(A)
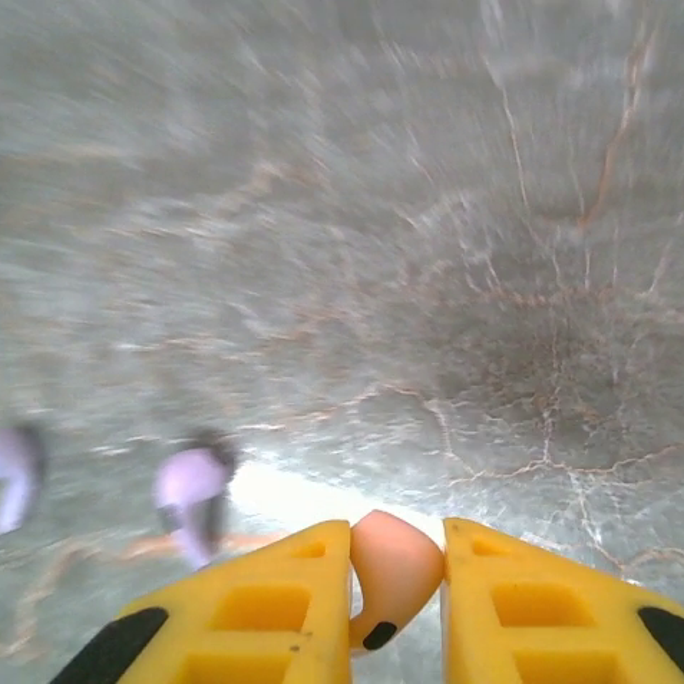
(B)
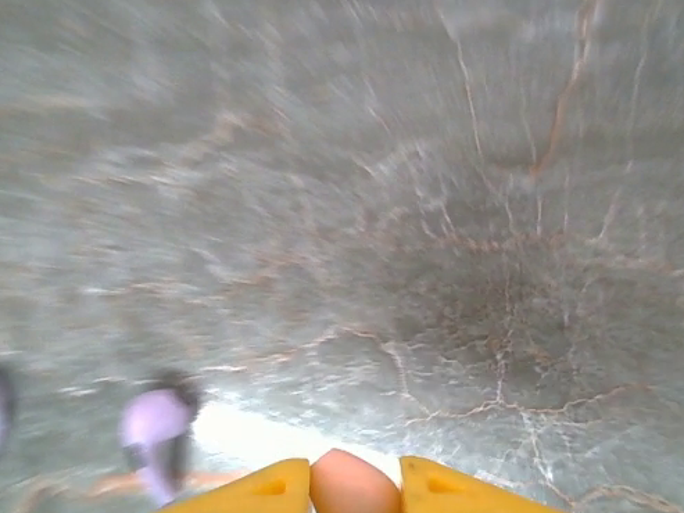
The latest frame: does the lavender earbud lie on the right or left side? Left
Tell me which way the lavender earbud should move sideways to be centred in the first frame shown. Right
